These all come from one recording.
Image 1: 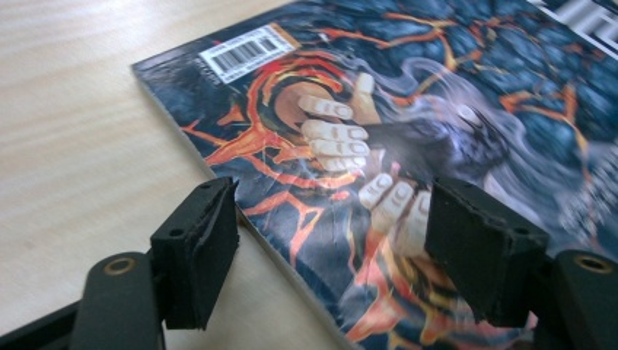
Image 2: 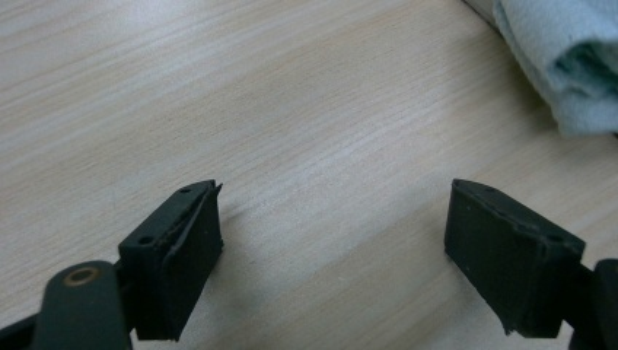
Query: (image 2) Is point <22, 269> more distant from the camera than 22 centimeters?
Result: nope
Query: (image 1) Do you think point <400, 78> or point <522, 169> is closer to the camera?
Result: point <522, 169>
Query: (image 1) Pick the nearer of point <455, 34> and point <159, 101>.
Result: point <159, 101>
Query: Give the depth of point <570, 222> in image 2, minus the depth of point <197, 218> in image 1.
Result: 3.9 centimeters
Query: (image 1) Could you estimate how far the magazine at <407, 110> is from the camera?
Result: roughly 12.4 centimeters
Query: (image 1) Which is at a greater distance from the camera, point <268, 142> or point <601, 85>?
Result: point <601, 85>
